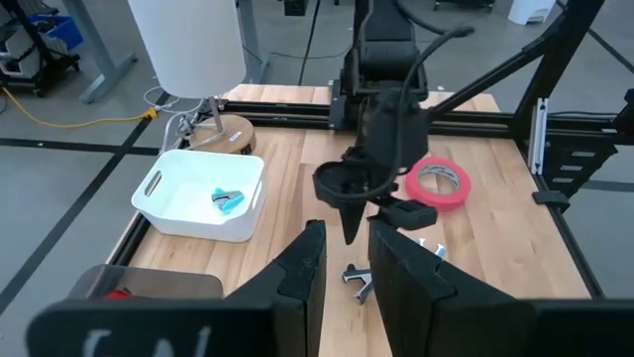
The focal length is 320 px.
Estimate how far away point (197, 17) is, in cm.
46.9
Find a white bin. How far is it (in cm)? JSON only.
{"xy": [188, 173], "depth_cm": 61.3}
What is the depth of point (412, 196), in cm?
60.5
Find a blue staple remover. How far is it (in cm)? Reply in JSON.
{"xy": [228, 198], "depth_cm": 58.8}
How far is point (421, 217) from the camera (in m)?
0.36
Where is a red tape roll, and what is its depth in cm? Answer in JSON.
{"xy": [432, 165], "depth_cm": 64.3}
